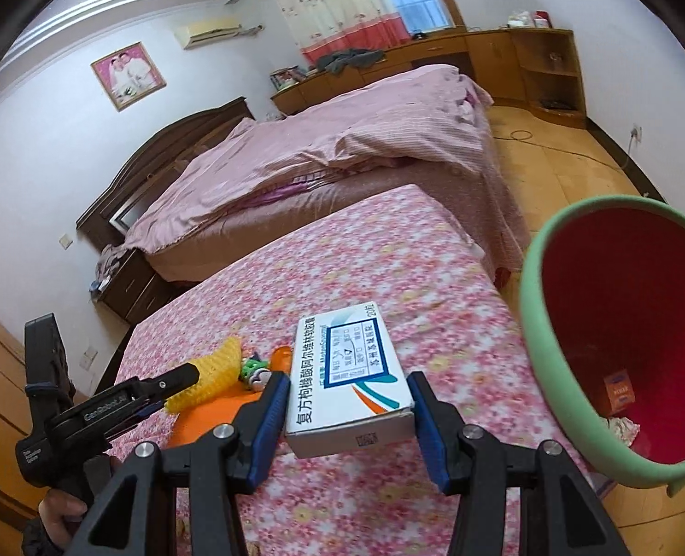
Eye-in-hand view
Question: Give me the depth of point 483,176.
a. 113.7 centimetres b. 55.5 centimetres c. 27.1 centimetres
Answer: b

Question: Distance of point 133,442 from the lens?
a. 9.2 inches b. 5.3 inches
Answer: a

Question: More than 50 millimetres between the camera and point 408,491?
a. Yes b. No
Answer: a

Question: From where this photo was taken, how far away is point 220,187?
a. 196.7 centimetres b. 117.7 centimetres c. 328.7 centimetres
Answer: b

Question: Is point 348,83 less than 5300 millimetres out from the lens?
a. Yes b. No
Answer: a

